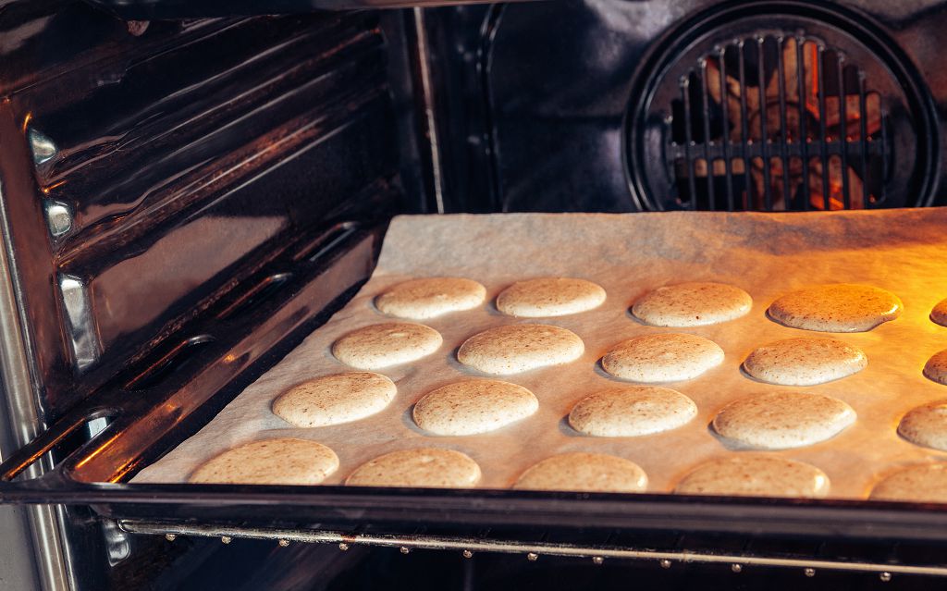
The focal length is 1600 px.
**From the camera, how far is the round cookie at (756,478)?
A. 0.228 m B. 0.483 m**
B.

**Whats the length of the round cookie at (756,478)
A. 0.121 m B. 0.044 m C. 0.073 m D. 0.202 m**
B.

